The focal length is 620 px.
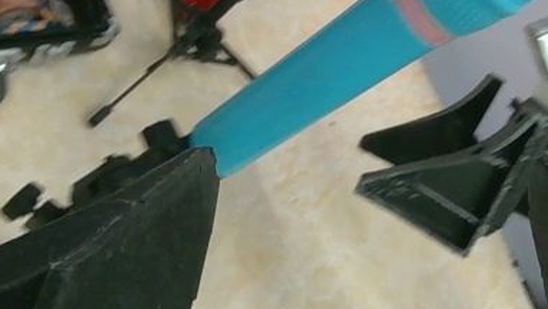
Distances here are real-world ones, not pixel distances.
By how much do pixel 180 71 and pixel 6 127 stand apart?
169 millimetres

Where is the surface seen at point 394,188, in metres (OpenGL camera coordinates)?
(0.076, -0.021, -0.386)

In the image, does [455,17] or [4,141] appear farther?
[4,141]

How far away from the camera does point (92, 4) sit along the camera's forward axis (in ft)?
1.796

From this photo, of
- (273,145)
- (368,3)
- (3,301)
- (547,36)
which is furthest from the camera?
(547,36)

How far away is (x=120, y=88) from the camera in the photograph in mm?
569

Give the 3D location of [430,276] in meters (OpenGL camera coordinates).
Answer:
(0.180, -0.140, -0.706)

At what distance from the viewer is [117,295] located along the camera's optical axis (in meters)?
0.101

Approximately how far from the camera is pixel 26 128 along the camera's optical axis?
0.509 meters

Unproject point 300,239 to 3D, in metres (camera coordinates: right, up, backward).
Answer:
(0.028, -0.083, -0.622)

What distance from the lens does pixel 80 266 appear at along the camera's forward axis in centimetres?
8.8

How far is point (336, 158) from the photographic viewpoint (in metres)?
0.690

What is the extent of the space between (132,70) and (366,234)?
295 millimetres

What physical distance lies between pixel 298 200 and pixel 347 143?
0.109m

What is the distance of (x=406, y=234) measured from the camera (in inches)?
27.90

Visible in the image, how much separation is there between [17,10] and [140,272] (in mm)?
440

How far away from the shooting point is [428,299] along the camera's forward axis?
0.690 meters

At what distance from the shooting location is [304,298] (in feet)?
1.960

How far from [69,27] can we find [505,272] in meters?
0.600

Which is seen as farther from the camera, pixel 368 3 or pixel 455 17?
pixel 368 3

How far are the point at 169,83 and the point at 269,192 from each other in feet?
0.467

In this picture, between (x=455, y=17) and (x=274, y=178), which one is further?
(x=274, y=178)

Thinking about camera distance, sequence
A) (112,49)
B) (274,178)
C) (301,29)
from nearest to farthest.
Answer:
(112,49) → (274,178) → (301,29)
